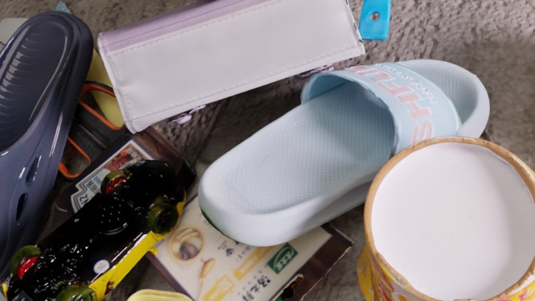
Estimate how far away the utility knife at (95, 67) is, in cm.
73.1
